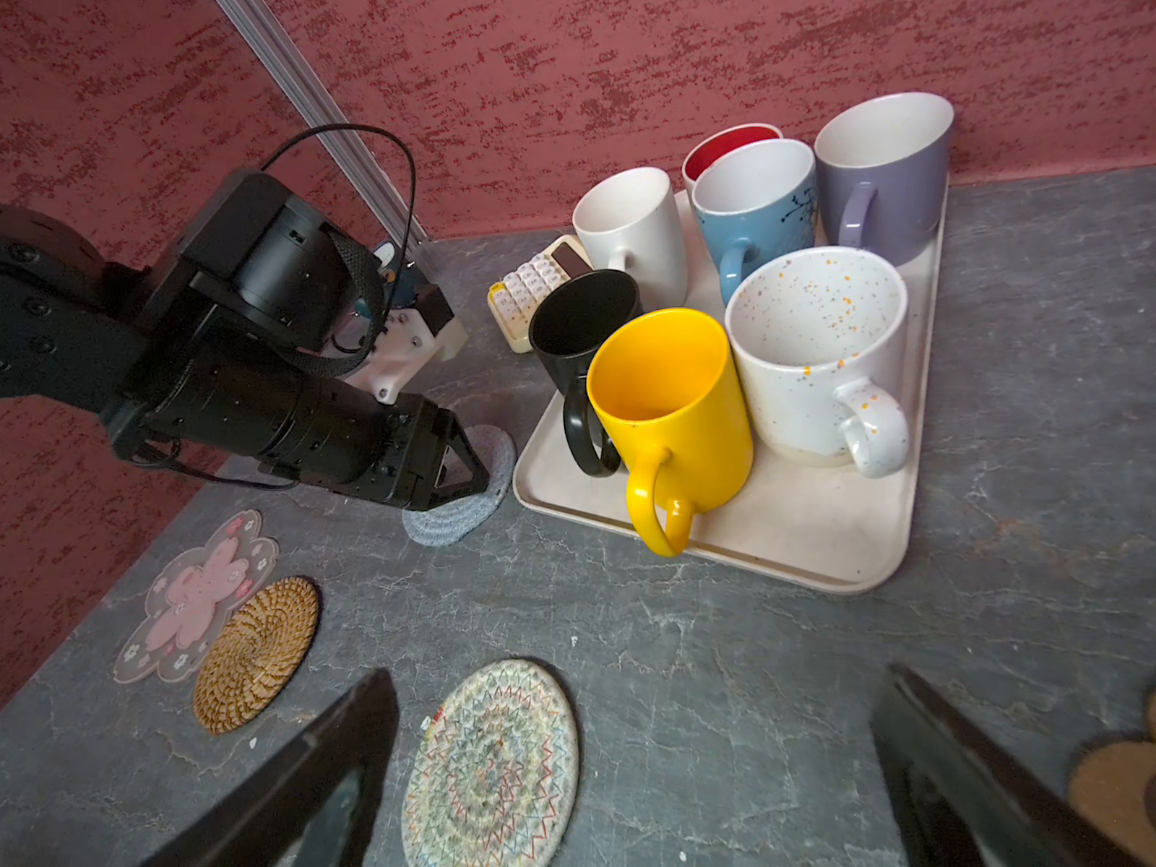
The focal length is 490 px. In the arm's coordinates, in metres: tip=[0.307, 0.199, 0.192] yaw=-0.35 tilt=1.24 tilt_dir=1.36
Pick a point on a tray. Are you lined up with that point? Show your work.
Tray: at (791, 518)
Where the gripper would land if lowered straight down: (770, 814)
Gap right in the image ≈ 0.040 m
Gap up in the image ≈ 0.131 m
Image right, in the arm's axes = (cos(yaw), sin(yaw)) = (cos(-0.35), sin(-0.35)) = (0.939, -0.343)
Image up, in the arm's axes = (-sin(yaw), cos(yaw)) = (0.343, 0.939)
Move = gap right × image right + gap up × image up = 0.040 × (0.939, -0.343) + 0.131 × (0.343, 0.939) = (0.082, 0.109) m
Target = tip + move = (0.307, 0.199) + (0.082, 0.109) = (0.389, 0.308) m
Length of the move = √(0.082² + 0.109²) = 0.136 m
Lined up (within 0.02 m)? 0.136 ≥ 0.02, so no
